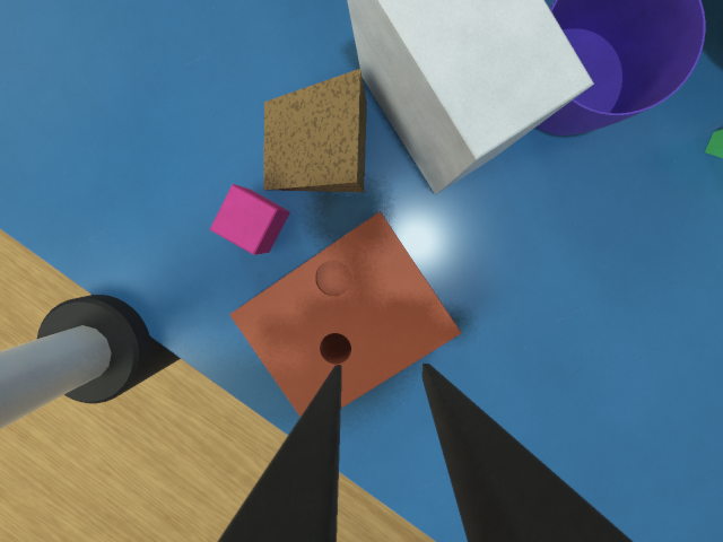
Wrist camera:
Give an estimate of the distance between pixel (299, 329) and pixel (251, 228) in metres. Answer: 0.081m.
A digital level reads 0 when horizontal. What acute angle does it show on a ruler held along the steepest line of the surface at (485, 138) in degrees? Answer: 0 degrees.
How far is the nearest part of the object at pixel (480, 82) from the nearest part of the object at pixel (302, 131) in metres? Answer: 0.007m.
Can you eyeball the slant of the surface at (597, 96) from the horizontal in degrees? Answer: 0 degrees.
